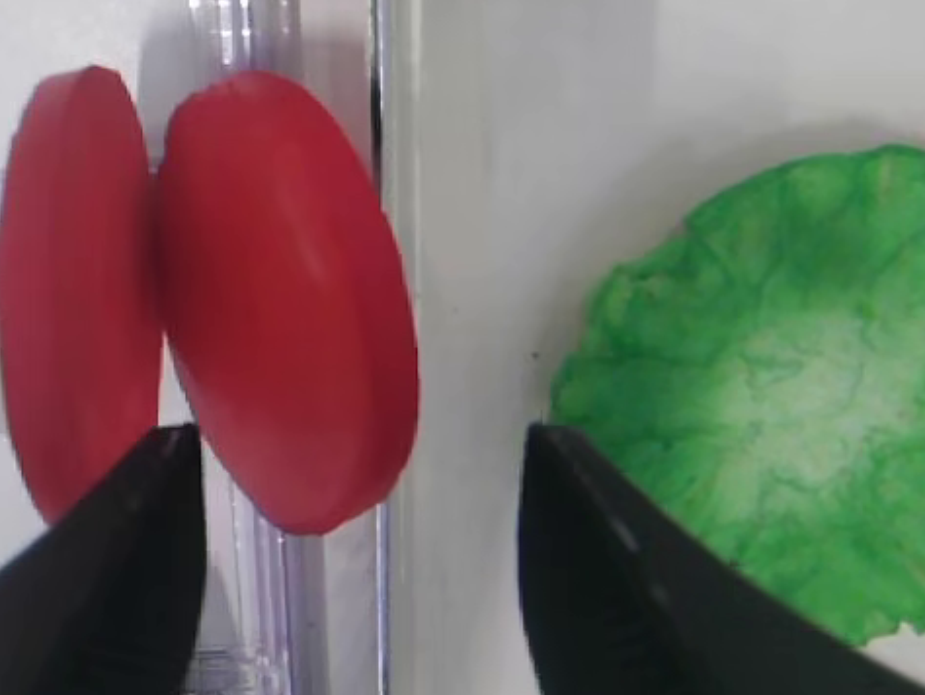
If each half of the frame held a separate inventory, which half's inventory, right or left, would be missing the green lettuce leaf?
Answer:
Left.
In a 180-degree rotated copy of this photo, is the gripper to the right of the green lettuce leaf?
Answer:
Yes.
